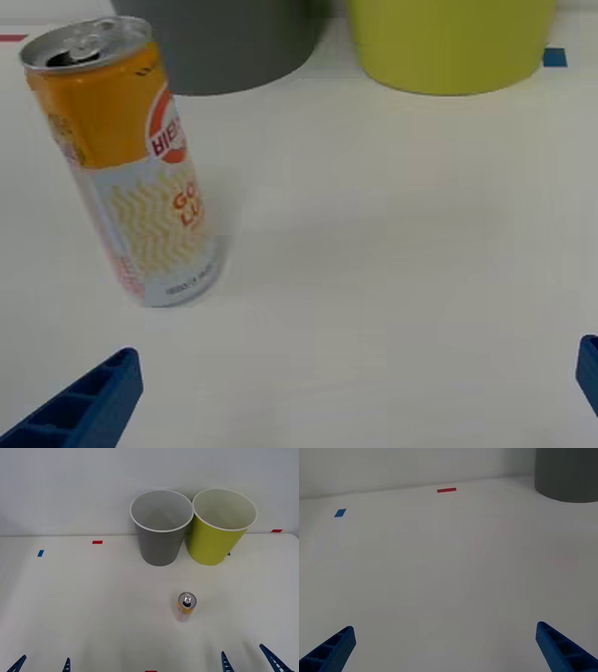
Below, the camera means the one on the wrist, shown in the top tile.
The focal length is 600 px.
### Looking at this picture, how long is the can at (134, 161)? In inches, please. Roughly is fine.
5 in

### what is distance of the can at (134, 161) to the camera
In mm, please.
245 mm

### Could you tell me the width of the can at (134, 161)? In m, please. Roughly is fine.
0.05 m

